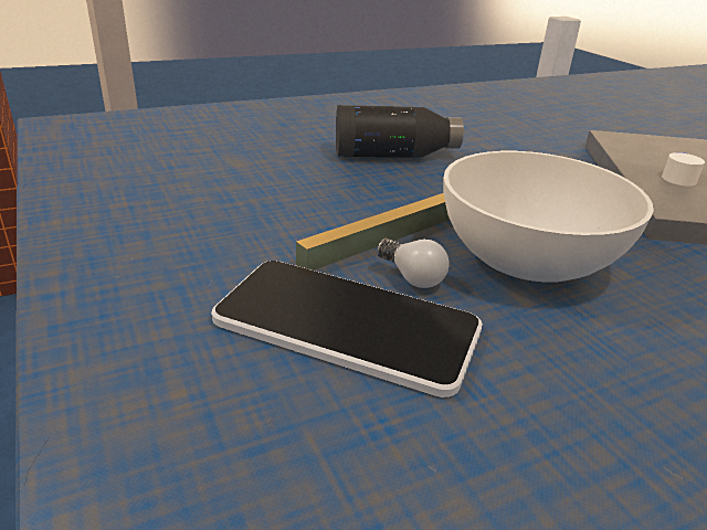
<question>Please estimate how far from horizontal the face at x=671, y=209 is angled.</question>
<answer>0°</answer>
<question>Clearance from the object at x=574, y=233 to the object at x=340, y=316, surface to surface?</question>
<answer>0.043 m</answer>
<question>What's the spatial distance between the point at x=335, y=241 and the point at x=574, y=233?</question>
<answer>0.150 m</answer>
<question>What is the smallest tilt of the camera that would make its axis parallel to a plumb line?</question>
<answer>59°</answer>
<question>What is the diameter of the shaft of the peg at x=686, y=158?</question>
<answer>0.028 m</answer>
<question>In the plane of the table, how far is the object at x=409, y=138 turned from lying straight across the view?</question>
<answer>5°</answer>
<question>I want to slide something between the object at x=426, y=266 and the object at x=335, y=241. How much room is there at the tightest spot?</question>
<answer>0.021 m</answer>
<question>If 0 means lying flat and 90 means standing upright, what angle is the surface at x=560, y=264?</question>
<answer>65°</answer>
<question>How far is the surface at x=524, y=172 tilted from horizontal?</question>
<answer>73°</answer>
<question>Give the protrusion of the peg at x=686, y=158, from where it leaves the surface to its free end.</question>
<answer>0.020 m</answer>
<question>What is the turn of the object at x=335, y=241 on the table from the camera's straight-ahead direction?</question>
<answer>49°</answer>
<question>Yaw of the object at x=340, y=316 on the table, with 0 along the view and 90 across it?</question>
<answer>69°</answer>
